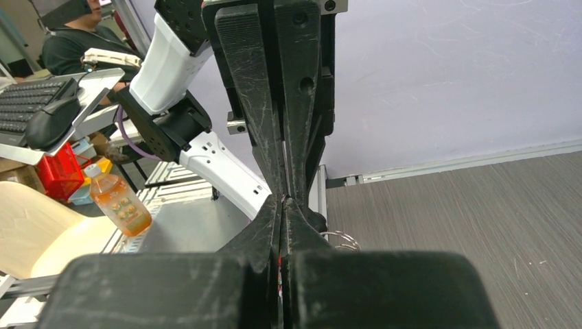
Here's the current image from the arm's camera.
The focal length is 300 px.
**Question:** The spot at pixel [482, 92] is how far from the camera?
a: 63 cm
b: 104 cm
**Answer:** a

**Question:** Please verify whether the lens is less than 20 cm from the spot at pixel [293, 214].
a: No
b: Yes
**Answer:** b

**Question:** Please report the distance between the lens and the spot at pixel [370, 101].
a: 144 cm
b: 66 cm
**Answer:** b

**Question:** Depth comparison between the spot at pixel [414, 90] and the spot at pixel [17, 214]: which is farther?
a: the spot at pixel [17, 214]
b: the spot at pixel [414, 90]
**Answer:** a

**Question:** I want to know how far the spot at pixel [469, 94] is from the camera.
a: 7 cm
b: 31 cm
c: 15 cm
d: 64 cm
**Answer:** d

